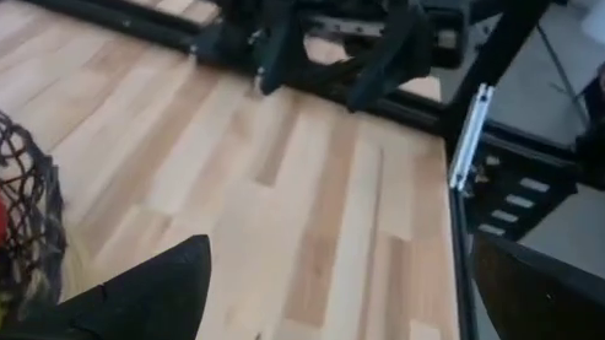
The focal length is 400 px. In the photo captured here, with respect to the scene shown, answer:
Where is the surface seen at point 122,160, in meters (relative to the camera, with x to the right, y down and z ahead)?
(-0.206, -0.011, 0.454)

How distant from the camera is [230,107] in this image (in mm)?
567

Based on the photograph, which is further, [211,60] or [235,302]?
[211,60]

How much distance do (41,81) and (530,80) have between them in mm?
3180

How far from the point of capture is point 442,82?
2.514 ft

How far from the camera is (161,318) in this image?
0.08 metres

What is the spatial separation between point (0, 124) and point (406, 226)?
1.413ft

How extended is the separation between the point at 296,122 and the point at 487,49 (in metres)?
0.28

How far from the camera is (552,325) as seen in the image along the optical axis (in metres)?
0.07

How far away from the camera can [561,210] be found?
6.418ft

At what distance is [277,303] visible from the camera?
37.6 centimetres

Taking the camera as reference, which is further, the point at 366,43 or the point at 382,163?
the point at 382,163

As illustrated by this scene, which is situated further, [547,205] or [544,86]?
[544,86]

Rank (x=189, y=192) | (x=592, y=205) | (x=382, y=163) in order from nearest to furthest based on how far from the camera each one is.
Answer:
(x=189, y=192)
(x=382, y=163)
(x=592, y=205)

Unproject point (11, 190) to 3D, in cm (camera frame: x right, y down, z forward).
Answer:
(-25.1, 1.8, 34.0)

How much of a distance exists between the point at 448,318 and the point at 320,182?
8.41 inches

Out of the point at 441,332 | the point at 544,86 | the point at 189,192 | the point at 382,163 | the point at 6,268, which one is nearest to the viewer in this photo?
the point at 6,268

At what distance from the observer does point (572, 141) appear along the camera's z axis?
675 mm

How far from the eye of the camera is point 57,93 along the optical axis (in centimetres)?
50.4

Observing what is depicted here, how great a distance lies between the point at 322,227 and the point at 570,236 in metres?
1.87

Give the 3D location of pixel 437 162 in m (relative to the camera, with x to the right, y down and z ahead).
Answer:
(0.201, -0.011, 0.593)

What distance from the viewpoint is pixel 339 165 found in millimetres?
536

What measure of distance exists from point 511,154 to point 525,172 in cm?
4.2
